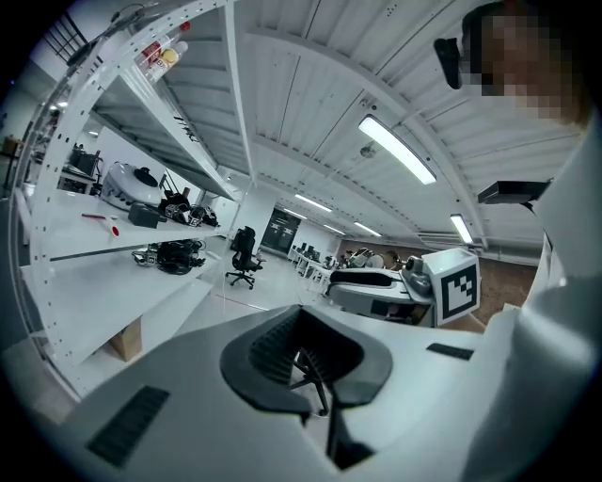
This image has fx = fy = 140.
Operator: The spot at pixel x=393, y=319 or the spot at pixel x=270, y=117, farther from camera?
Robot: The spot at pixel x=270, y=117.
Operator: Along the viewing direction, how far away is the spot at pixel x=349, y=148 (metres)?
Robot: Around 2.22 m.
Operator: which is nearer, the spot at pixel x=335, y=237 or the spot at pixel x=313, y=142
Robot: The spot at pixel x=313, y=142.
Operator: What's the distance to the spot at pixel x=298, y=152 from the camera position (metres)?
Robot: Around 2.86 m.
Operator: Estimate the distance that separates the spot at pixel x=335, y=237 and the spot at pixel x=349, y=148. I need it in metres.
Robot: Around 3.25 m.
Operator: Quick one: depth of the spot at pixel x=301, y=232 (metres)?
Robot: Around 4.79 m.
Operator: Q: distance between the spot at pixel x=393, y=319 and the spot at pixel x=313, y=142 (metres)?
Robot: Around 2.99 m.
